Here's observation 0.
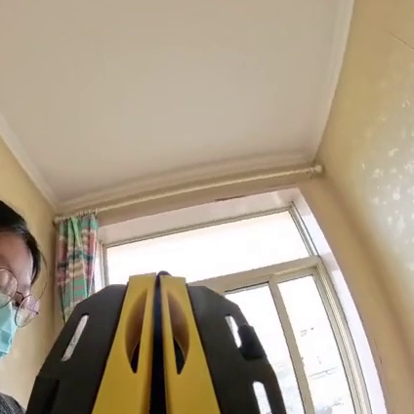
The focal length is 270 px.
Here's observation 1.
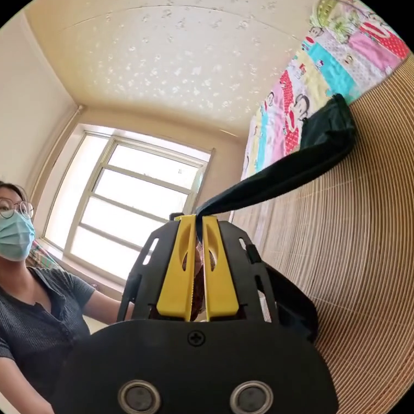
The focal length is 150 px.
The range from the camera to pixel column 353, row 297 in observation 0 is 6.4 ft.
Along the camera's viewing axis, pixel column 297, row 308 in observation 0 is 7.1 ft out.
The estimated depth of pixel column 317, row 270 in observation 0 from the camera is 7.7 ft.
